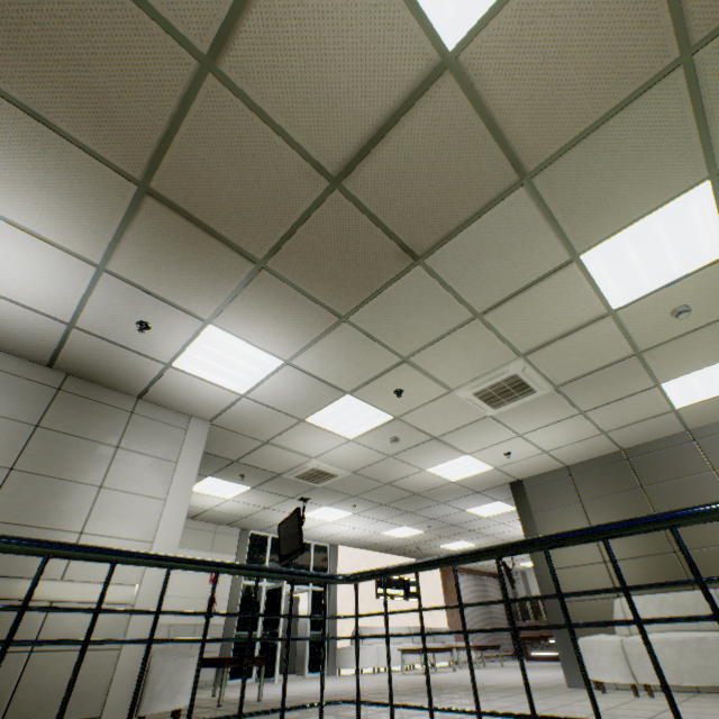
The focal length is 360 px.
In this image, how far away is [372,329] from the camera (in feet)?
12.8

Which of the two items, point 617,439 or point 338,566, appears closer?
point 617,439

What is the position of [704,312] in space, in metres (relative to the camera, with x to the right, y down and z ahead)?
(3.70, -0.50, 3.85)

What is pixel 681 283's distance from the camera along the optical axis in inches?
139

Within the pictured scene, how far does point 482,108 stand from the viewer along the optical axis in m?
2.33

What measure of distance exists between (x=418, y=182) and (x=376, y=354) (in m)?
2.02

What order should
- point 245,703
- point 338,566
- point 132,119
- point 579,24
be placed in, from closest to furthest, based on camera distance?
1. point 579,24
2. point 132,119
3. point 245,703
4. point 338,566

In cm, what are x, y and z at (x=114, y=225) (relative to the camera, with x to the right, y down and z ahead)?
(-197, -108, 288)

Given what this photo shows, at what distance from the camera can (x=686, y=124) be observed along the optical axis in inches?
95.4

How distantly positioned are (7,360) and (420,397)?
4937 millimetres

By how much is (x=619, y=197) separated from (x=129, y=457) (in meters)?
5.72

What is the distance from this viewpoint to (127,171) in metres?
2.56

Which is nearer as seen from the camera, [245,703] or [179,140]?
[179,140]

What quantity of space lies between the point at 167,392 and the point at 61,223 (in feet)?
8.00

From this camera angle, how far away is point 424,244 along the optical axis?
10.2 feet

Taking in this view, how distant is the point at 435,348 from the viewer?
4.20 metres

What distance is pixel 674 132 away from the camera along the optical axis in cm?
246

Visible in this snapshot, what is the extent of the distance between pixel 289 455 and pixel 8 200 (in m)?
4.90

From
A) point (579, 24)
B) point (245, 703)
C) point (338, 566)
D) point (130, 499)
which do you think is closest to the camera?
point (579, 24)

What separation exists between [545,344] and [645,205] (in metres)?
1.71

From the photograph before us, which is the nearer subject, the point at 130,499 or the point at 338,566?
the point at 130,499

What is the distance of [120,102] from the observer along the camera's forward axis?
7.36 ft

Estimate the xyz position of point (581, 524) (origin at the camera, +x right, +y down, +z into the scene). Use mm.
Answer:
(4045, 3001, 6555)
